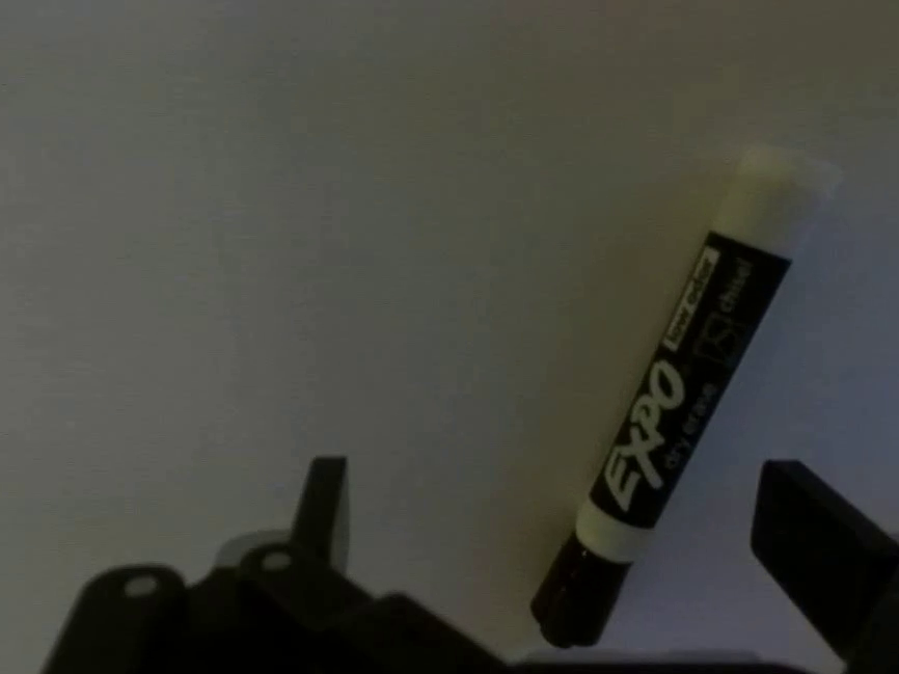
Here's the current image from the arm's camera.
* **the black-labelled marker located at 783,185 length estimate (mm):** 122
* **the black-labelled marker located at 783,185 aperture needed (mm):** 16
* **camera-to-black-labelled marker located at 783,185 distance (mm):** 153
